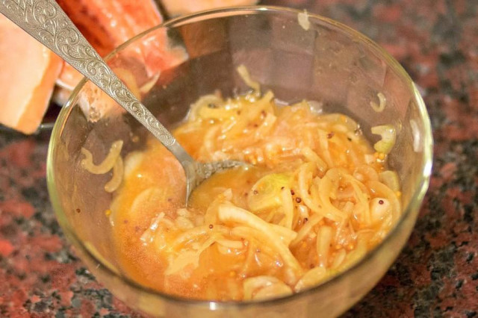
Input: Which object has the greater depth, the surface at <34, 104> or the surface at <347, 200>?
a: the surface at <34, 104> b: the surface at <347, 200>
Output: a
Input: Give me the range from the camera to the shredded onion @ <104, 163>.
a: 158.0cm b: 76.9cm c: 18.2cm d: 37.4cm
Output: d
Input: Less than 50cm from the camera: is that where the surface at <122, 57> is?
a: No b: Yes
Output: b
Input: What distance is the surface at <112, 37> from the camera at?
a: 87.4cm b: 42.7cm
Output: b
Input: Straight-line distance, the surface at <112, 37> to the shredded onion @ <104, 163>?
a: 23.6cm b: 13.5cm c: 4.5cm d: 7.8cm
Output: d
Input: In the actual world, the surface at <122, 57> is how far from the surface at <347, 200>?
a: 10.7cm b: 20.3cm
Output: a
